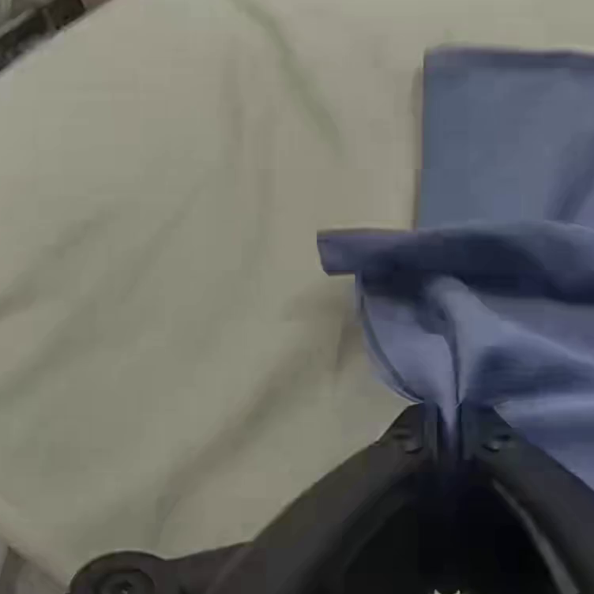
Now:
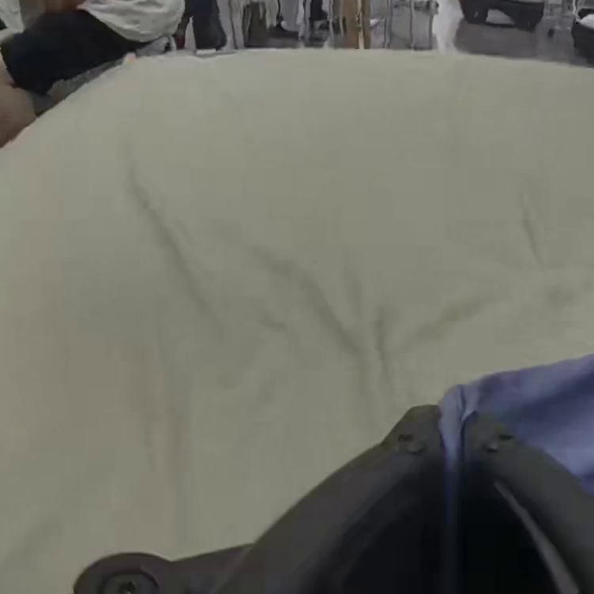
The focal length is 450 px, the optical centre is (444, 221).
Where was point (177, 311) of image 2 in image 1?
[273, 62]
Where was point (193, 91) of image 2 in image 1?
out of view
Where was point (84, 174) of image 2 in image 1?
[183, 4]
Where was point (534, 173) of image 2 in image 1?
out of view
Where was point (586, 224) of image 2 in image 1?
out of view
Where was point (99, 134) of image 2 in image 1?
out of view
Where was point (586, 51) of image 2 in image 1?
out of view
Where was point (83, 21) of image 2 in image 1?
out of view
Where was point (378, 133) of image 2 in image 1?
out of view
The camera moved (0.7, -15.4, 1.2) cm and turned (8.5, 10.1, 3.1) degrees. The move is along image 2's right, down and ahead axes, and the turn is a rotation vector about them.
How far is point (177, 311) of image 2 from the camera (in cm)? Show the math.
Match in image 1: (273, 62)
Lens distortion: too large to triangulate
Depth ~ 33.4 cm
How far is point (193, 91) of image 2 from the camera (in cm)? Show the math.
Match in image 1: out of view, so can't triangulate
Depth ~ 74.2 cm
